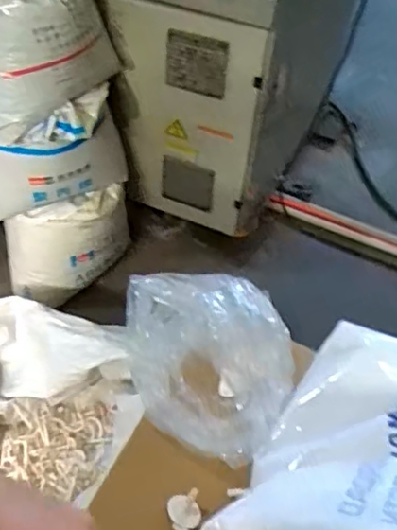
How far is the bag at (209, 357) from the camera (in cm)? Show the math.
Edge pixels: (229, 275), (230, 467)
Actual size: about 21.6 cm
Size in pixels = sqrt((230 - 229)^2 + (467 - 275)^2) = 192 px
Focal length: about 590 px
Distance from the camera = focal length * actual size / size in pixels = 590 * 21.6 / 192 = 66.4 cm
